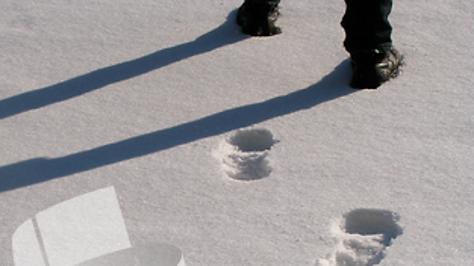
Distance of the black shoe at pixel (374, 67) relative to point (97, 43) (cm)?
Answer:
Approximately 86.2 centimeters.
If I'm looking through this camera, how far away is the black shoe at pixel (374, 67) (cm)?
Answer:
It's about 287.9 centimeters away.
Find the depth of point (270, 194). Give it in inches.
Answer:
100.6 inches, roughly.
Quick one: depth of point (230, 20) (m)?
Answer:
3.331 meters, roughly.
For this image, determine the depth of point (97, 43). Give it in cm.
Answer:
327.1 centimeters or so.
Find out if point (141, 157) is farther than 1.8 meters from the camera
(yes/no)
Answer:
Yes.
